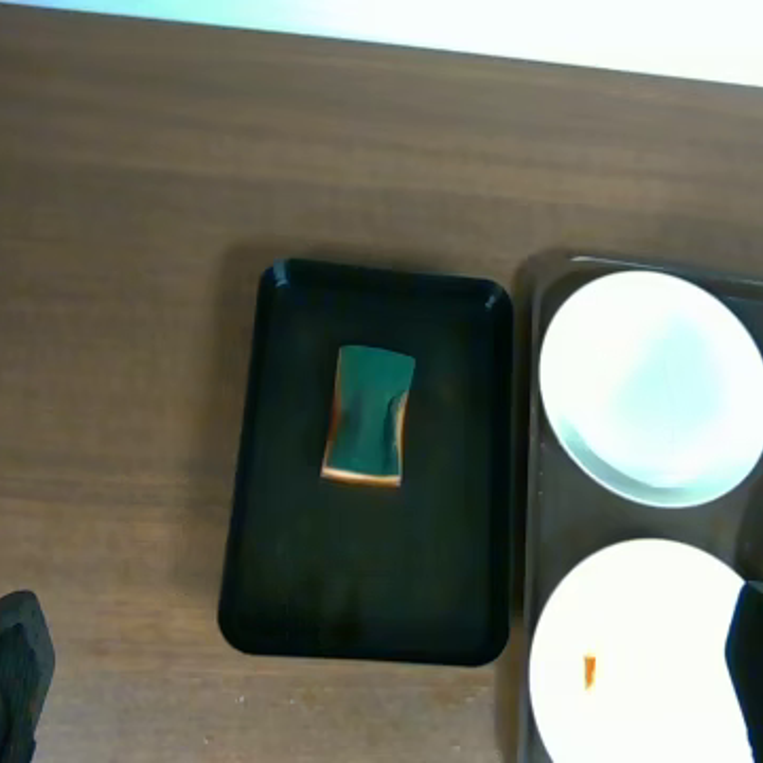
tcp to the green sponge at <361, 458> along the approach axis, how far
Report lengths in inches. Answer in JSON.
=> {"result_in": 13.4}
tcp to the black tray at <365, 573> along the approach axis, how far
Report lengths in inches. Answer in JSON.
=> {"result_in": 12.0}
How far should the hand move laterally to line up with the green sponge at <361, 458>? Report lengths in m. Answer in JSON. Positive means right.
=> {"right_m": -0.025}
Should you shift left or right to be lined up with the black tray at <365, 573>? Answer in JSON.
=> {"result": "left"}
